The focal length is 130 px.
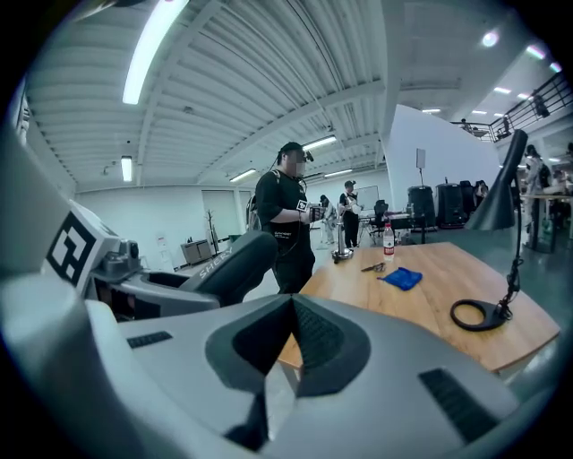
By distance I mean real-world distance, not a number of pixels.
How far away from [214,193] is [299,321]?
552.4 cm

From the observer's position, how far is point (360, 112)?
208.7 cm

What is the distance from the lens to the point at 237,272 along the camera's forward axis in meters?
0.137

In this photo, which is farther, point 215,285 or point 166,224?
point 166,224

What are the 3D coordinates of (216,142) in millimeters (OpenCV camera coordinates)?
(-1597, -1877, 2481)

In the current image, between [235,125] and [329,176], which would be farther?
[329,176]

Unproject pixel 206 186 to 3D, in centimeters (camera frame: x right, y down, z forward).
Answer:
(-301.0, -150.8, 438.7)

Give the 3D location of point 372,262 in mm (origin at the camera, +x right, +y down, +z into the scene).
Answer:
(521, 213, 754)

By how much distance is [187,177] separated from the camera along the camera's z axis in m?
3.693

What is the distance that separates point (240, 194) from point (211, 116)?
126.50 inches

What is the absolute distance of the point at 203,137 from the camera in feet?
7.101

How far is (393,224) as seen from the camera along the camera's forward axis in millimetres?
1624

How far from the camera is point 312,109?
5.876 feet

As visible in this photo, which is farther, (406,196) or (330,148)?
(330,148)

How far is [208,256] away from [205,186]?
8.350ft

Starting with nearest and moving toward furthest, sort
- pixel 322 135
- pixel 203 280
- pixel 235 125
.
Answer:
pixel 203 280 < pixel 235 125 < pixel 322 135

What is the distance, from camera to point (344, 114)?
2.177 metres

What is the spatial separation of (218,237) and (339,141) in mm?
5002

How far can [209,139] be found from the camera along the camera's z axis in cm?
227.9

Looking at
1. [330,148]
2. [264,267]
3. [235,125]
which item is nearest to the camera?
[264,267]

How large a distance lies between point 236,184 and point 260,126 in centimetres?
284.4

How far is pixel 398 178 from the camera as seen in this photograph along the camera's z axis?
2517mm

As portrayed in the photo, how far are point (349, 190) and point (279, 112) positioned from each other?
2.134m
